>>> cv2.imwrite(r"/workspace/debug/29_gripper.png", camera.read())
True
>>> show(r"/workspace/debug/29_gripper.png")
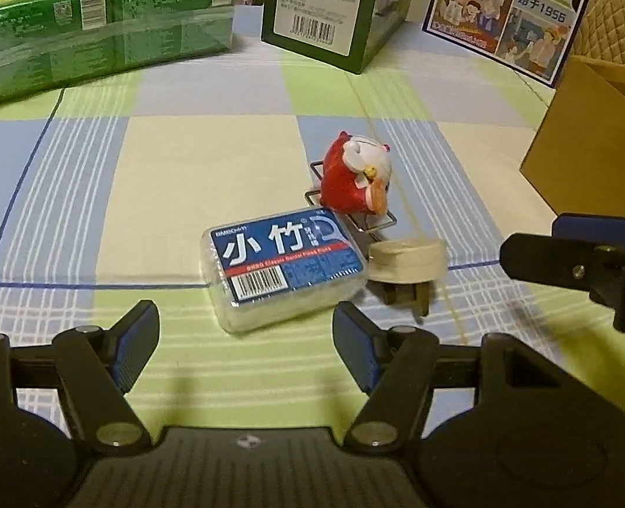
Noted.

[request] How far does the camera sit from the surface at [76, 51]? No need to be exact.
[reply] 319 mm
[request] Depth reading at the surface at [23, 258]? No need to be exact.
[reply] 228 mm
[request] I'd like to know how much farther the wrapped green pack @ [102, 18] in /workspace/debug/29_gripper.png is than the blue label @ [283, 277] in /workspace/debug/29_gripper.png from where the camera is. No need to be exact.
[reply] 85 mm
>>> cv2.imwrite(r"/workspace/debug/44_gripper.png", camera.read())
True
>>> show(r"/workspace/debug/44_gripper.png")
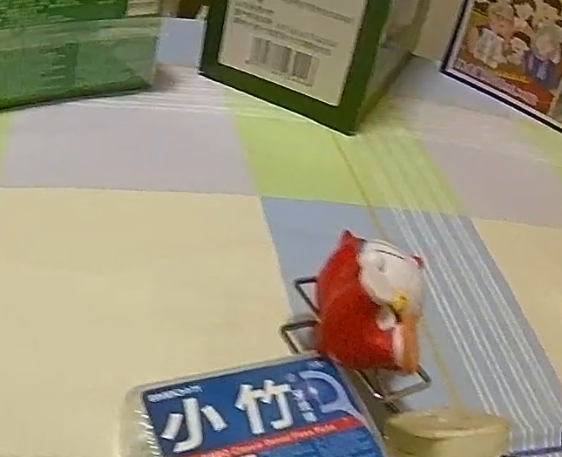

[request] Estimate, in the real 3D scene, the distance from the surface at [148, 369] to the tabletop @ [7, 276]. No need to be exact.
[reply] 79 mm
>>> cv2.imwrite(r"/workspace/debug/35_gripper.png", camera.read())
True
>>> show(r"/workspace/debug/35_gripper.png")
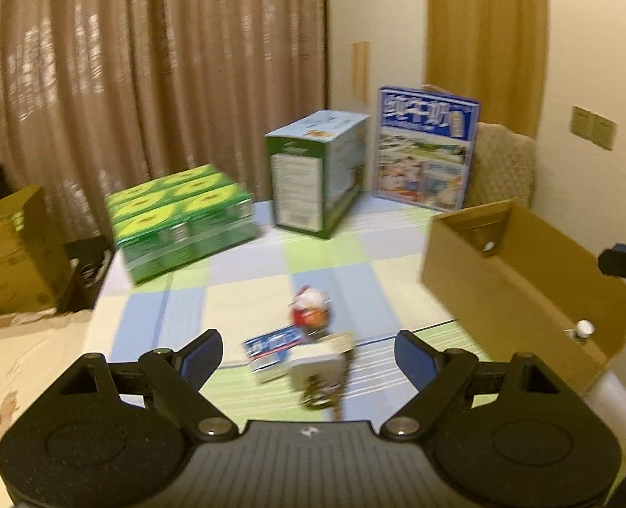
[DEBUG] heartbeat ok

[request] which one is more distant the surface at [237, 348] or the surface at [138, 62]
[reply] The surface at [138, 62]
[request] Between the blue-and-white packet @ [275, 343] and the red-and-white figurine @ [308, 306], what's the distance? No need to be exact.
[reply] 65 mm
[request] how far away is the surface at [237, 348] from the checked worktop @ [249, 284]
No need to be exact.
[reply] 136 mm
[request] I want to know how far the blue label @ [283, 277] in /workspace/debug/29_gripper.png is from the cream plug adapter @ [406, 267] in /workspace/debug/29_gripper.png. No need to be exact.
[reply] 69 mm
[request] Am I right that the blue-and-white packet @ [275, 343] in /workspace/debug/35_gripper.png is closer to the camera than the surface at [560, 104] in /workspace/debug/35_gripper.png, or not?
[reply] Yes
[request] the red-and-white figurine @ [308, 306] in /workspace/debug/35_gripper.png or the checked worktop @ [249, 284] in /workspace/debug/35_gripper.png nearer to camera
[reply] The red-and-white figurine
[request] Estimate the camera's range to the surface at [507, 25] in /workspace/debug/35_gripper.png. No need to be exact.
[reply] 616 mm
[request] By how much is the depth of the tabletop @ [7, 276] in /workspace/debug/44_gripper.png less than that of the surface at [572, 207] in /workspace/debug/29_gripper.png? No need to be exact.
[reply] 71 mm
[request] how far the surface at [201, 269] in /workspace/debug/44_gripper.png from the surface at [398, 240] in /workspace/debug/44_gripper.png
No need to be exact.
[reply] 127 mm
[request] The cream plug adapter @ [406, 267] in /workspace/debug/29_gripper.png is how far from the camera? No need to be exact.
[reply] 241 mm
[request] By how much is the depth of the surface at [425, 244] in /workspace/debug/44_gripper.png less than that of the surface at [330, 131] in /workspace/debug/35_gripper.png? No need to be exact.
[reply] 202 mm
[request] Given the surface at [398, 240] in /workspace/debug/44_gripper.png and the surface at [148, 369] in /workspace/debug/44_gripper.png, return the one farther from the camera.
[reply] The surface at [398, 240] in /workspace/debug/44_gripper.png
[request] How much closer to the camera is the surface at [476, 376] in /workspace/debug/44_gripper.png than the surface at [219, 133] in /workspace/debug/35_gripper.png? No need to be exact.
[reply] 1102 mm
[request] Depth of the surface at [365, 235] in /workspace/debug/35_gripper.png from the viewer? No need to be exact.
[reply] 657 mm
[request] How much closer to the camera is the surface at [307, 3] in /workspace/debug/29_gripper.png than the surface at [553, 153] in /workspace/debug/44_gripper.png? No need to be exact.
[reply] 162 mm
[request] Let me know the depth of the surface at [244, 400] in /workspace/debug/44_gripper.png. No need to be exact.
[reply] 214 mm
